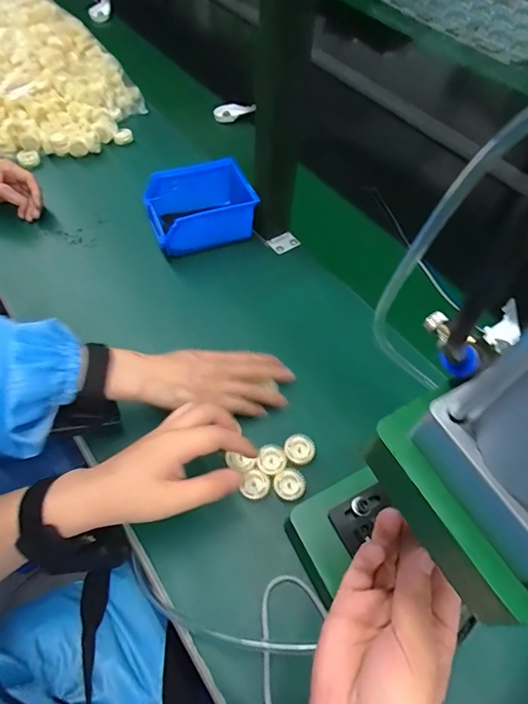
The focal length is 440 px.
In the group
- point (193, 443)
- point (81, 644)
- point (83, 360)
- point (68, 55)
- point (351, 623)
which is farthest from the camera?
point (68, 55)

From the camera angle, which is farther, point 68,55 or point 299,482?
point 68,55

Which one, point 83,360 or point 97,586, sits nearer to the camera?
point 83,360

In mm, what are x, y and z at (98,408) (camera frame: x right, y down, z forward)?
(-160, 54, 421)

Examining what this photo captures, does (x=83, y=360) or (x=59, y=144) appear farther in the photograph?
(x=59, y=144)

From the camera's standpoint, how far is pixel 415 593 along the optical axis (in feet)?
0.863

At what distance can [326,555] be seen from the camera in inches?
15.17

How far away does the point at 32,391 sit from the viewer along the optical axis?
0.366 m

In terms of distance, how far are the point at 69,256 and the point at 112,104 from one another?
345 mm

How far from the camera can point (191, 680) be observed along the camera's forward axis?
1.619ft

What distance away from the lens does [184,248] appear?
602 millimetres

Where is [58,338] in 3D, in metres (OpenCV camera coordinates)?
(-0.185, -0.012, 0.391)

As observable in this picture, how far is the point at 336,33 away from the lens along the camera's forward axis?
1.434 m

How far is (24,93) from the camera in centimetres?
72.4

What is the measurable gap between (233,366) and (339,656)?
0.279 meters

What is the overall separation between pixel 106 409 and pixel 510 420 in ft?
1.196

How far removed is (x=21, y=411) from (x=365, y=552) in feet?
0.960

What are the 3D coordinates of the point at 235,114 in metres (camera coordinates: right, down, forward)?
(-0.054, -0.443, 0.812)

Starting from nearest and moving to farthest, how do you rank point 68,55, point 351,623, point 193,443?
point 351,623, point 193,443, point 68,55

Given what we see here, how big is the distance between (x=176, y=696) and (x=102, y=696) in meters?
0.080

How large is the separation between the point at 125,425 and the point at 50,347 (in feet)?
0.447

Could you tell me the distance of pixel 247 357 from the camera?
0.487 metres

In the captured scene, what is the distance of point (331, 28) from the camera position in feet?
4.618
